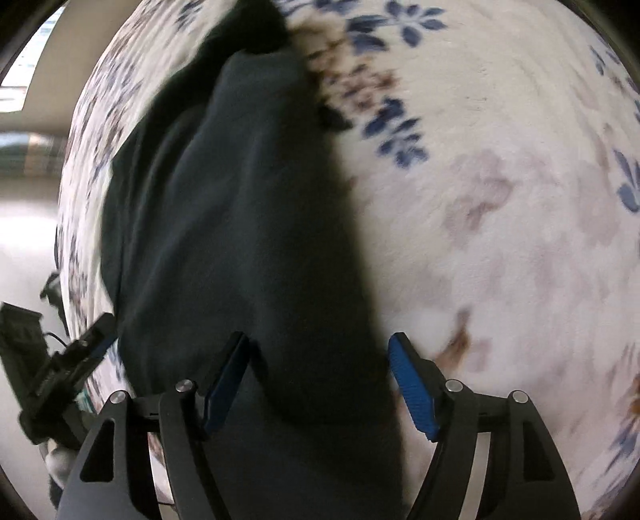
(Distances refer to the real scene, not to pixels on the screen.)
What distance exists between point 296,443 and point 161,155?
233 millimetres

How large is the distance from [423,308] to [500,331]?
0.137 ft

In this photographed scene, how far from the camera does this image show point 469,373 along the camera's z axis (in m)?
0.096

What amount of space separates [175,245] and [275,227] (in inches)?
3.31

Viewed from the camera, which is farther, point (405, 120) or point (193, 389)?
point (405, 120)

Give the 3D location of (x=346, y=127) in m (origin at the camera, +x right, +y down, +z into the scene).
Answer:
(0.013, -0.075, 0.114)

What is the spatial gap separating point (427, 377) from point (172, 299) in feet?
0.521

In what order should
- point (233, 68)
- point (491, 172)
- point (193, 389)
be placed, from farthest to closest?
point (233, 68), point (491, 172), point (193, 389)

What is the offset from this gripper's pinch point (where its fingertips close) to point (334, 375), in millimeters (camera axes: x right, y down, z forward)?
(4, 11, -23)

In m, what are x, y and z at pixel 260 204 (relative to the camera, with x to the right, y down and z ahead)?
(-0.030, -0.032, 0.114)

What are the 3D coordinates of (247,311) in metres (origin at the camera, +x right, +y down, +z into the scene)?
(-0.038, 0.021, 0.122)

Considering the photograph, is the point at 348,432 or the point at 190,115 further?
the point at 190,115

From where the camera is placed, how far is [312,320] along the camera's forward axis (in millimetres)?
107

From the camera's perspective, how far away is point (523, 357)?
8.4 centimetres

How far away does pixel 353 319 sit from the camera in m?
0.111

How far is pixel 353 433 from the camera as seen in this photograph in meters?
0.105

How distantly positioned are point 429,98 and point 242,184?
11.2 centimetres

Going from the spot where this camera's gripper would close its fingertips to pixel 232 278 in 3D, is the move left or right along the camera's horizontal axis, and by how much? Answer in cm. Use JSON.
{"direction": "left", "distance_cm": 5.0}

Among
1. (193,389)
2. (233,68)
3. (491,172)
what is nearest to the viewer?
(193,389)

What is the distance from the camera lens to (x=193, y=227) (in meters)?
0.140

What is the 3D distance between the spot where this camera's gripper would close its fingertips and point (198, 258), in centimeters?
9.0

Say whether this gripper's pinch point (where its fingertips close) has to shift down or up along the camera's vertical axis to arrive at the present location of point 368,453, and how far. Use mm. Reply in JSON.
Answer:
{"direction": "down", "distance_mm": 61}

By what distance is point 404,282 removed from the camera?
10.9 centimetres

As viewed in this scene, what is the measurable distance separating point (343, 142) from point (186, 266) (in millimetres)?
121

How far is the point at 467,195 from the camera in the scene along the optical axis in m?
0.096

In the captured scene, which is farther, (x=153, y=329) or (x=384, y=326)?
(x=153, y=329)

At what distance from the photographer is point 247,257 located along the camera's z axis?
11.7cm
